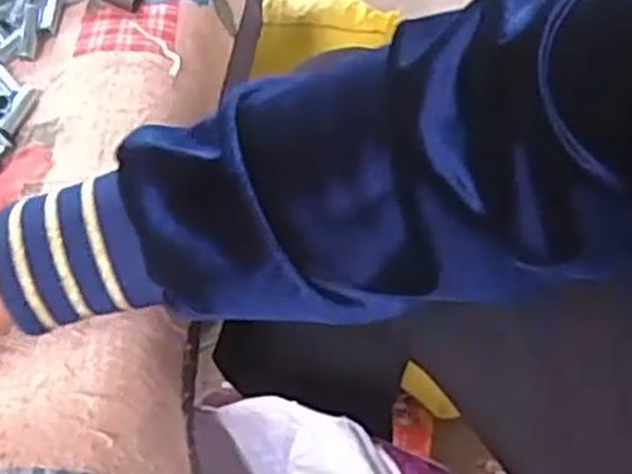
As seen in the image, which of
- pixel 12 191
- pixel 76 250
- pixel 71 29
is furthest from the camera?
pixel 71 29

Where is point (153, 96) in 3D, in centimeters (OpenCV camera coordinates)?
(-10.5, -9.1, 52.9)

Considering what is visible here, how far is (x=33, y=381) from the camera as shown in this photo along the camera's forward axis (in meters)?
0.382

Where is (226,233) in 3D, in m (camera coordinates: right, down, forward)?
(-0.035, -0.002, 0.322)

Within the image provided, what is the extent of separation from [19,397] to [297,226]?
15.5 centimetres

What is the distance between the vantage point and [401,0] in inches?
65.29

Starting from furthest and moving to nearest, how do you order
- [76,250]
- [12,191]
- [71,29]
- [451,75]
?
1. [71,29]
2. [12,191]
3. [76,250]
4. [451,75]

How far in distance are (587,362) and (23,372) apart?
274mm

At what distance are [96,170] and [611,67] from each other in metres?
0.295

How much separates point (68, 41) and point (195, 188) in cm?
31.2

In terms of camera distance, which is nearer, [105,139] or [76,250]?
[76,250]

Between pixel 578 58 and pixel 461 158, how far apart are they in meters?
0.053

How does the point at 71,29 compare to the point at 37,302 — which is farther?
the point at 71,29

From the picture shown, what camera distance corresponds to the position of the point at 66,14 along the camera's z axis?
60.4cm

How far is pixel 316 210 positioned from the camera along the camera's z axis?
332mm

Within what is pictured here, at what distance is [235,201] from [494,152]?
0.099 meters

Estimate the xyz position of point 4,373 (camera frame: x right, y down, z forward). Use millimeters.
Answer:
(-148, 65, 387)

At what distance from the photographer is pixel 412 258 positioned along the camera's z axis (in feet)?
1.095

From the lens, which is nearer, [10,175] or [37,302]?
[37,302]

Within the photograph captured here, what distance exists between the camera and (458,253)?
33.0 centimetres

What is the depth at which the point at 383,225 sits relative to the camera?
32.9cm

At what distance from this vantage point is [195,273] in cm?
32.4

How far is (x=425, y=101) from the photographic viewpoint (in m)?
0.306
